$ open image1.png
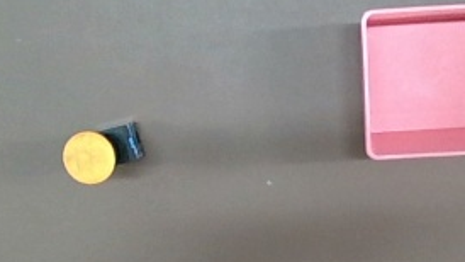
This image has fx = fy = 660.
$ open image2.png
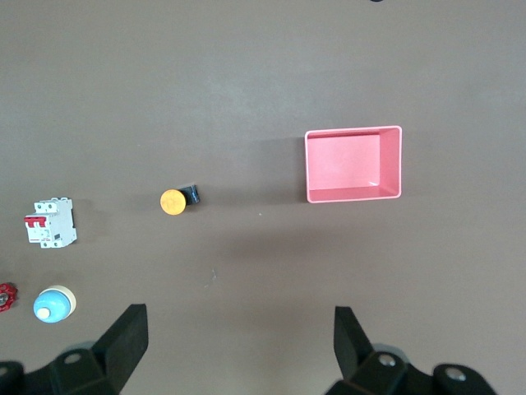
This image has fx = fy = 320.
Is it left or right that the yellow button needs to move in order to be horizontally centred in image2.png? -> right
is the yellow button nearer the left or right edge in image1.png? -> left
